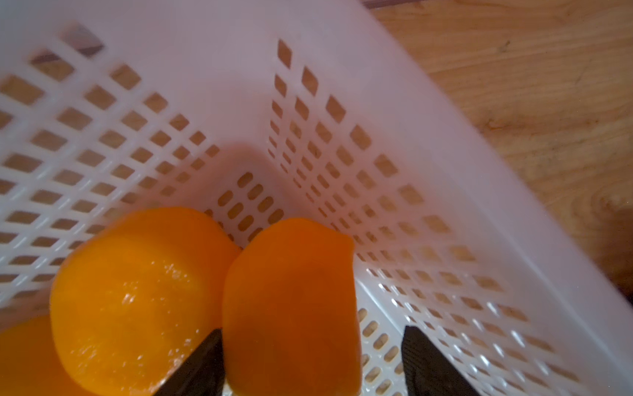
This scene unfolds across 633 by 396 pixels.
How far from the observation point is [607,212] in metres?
0.168

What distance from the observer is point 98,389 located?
0.094 m

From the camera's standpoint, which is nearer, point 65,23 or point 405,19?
point 65,23

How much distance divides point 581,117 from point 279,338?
23.6 centimetres

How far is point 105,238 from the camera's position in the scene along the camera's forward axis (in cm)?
9.7

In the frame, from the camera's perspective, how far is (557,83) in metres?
0.173

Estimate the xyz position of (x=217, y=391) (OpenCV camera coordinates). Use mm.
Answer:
(-35, 63, 86)

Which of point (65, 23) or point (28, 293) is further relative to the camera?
point (28, 293)

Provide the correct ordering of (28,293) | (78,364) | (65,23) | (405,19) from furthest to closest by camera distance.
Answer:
(405,19), (28,293), (78,364), (65,23)

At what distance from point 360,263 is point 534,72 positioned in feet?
0.568

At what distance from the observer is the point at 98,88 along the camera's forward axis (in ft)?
0.253

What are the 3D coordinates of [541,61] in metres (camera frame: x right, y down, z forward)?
(0.157, -0.089, 0.174)

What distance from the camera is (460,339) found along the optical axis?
4.43 inches

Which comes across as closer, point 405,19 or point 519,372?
point 519,372

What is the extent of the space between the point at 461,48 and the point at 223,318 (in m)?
0.207

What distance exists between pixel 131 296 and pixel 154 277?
0.036 feet

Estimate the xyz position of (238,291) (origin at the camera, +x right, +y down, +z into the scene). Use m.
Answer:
(-0.027, 0.031, 0.087)

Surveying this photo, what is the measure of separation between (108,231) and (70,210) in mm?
19

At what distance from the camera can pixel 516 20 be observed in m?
0.175

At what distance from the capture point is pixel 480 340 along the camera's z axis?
0.100m

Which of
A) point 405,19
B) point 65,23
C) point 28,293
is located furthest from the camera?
point 405,19

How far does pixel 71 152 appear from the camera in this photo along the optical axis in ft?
0.272

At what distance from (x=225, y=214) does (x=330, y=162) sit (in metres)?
0.083
